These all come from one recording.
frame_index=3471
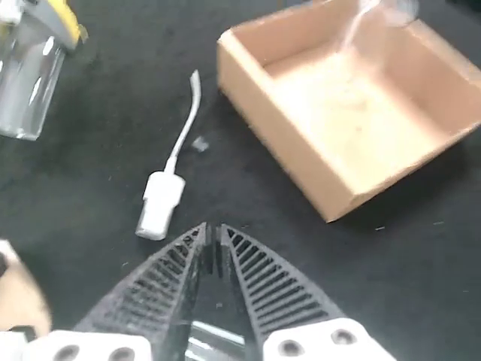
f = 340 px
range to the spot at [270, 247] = 24 centimetres
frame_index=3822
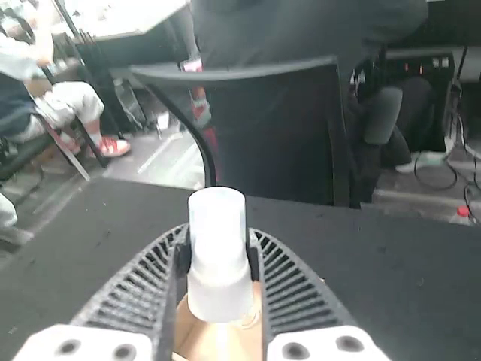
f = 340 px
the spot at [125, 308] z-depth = 9 centimetres
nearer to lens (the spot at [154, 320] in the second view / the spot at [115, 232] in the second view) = the spot at [154, 320] in the second view
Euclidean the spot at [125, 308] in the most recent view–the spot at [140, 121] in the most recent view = 247 centimetres
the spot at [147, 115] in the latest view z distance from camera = 249 centimetres
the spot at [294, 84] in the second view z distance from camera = 54 centimetres
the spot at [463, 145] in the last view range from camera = 141 centimetres
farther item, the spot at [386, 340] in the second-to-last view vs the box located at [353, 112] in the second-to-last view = the box located at [353, 112] in the second-to-last view
